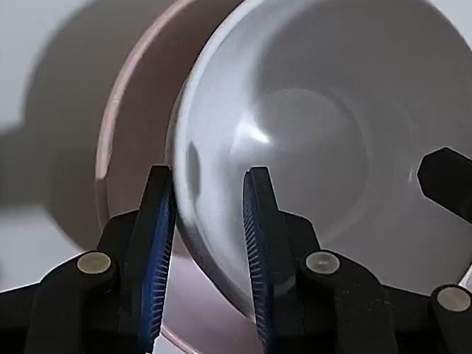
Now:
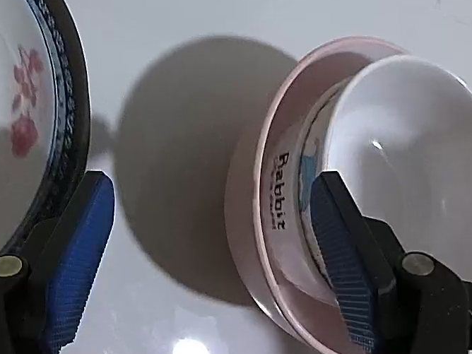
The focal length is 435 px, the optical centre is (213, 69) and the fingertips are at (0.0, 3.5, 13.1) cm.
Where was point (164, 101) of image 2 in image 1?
[74, 69]
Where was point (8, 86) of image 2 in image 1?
out of view
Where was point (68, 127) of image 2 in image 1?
out of view
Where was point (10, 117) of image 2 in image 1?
out of view
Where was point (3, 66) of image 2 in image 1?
out of view
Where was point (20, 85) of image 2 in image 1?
out of view
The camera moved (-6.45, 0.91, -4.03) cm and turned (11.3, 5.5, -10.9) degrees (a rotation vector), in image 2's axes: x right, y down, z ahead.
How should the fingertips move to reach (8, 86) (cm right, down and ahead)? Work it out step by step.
In image 1: out of view, so can't triangulate
Depth ≈ 17.8 cm
Right of the camera ≈ -9.1 cm
Down from the camera ≈ 0.8 cm
Offset = (right, down, depth) - fingertips = (-9.1, 0.8, 17.8) - (0.0, 3.5, 13.1) = (-9.1, -2.7, 4.7) cm
Is that point where the fingertips would close? no
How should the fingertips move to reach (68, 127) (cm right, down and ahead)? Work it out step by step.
In image 1: out of view, so can't triangulate
Depth ≈ 17.7 cm
Right of the camera ≈ -6.2 cm
Down from the camera ≈ 2.5 cm
Offset = (right, down, depth) - fingertips = (-6.2, 2.5, 17.7) - (0.0, 3.5, 13.1) = (-6.2, -1.0, 4.6) cm
Is that point where the fingertips would close? no
